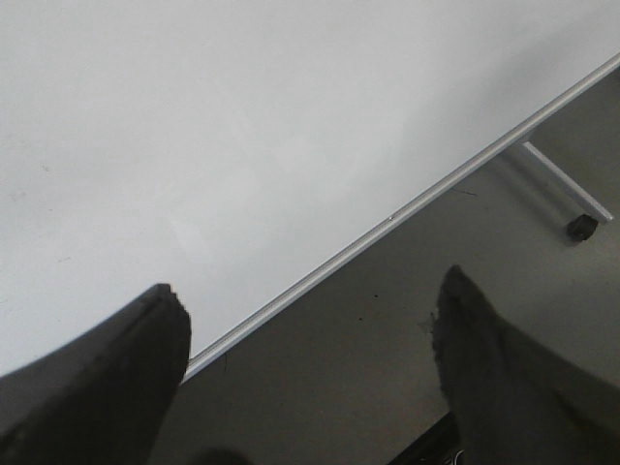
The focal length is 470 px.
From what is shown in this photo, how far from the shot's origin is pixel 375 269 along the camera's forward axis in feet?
3.885

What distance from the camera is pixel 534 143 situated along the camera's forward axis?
131.6 centimetres

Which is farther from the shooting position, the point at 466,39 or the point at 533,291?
the point at 533,291

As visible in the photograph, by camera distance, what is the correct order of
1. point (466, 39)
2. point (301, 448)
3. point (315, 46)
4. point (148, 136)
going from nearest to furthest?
point (148, 136)
point (315, 46)
point (466, 39)
point (301, 448)

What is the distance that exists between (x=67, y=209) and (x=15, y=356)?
4.77 inches

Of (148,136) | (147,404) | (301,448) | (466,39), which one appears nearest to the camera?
(147,404)

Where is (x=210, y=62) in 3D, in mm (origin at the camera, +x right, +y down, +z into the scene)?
(-71, -106, 340)

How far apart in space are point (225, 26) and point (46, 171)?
15.5 cm

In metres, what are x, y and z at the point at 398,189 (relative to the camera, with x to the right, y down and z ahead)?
(0.089, -0.022, 0.483)

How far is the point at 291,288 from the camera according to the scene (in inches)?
18.29

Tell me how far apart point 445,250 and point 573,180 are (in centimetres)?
34.8

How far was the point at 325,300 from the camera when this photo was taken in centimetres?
115.5

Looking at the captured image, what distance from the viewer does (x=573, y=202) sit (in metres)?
1.230

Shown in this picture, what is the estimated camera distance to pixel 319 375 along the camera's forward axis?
42.50 inches

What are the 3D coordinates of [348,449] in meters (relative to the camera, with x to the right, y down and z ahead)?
(0.079, 0.502, 1.010)

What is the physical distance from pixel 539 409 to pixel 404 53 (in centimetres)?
38.4

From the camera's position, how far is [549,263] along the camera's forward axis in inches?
46.42

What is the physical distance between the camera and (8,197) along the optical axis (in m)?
0.311

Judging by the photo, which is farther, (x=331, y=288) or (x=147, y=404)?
(x=331, y=288)

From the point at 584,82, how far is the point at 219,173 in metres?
0.445

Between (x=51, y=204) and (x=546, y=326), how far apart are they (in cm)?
110.3

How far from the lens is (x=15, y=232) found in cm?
32.1

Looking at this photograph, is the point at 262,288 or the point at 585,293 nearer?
the point at 262,288
